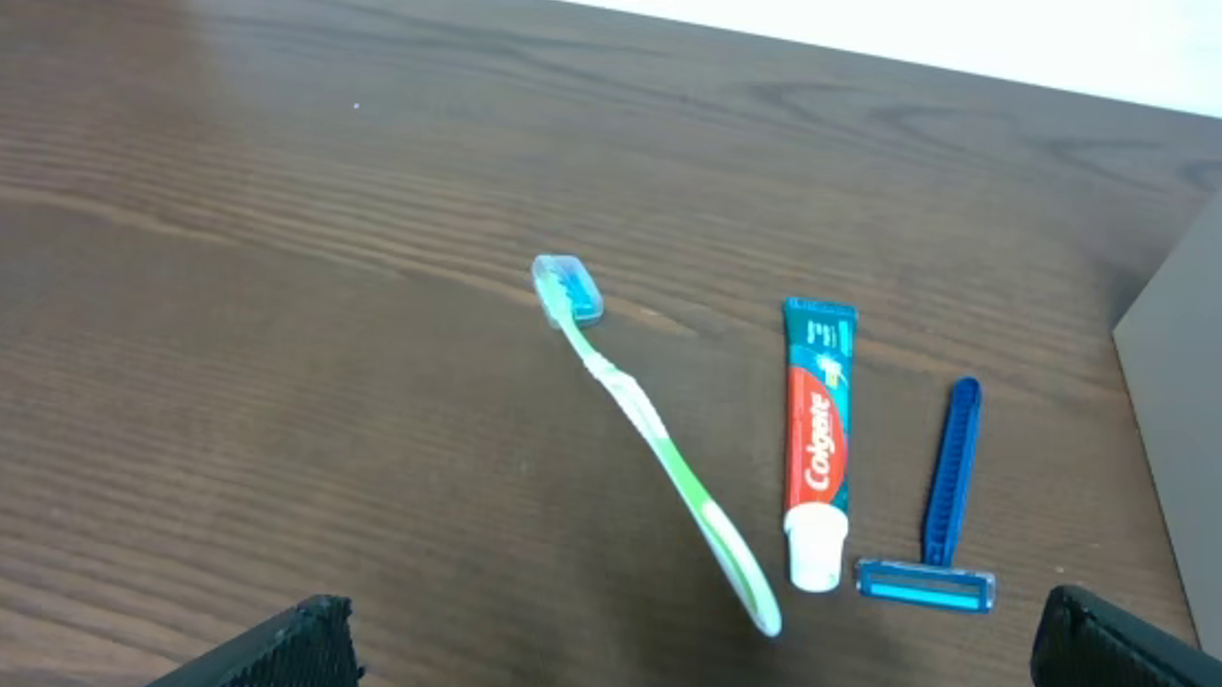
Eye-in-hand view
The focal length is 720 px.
Prompt: Compared with the left side of the image, does the right side show more or less of the toothpaste tube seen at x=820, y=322?
Response: more

Prompt: To drag the toothpaste tube away from the centre of the photo, which way should it be pulled, left or right?
Response: right

